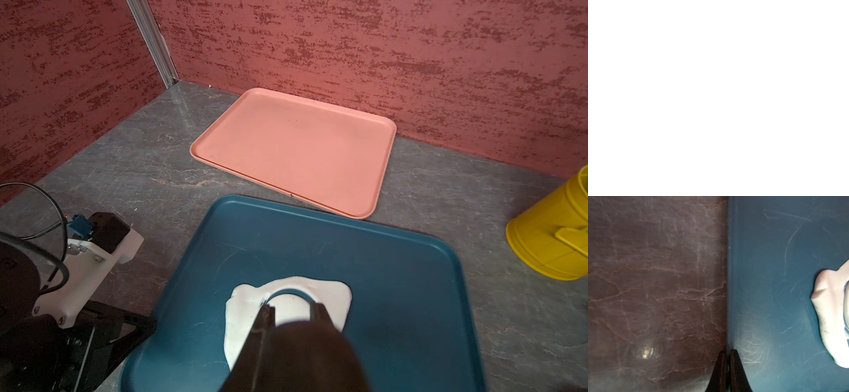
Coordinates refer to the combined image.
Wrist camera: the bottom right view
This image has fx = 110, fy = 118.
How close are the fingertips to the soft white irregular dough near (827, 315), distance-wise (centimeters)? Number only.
10.2
